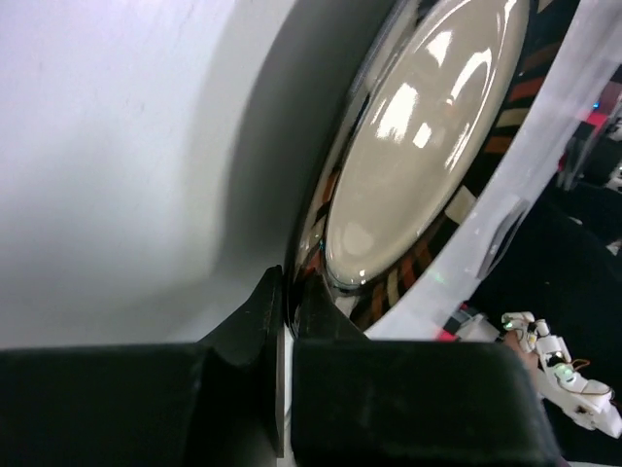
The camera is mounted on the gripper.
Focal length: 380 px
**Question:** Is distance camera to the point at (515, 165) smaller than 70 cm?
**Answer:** yes

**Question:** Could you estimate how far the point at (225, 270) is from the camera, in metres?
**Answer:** 0.140 m

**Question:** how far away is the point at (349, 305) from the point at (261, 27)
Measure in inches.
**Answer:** 5.5 in

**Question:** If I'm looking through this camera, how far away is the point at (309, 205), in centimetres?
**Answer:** 11.8 cm

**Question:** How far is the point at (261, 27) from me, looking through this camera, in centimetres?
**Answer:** 9.8 cm

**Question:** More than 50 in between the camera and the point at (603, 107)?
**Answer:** no

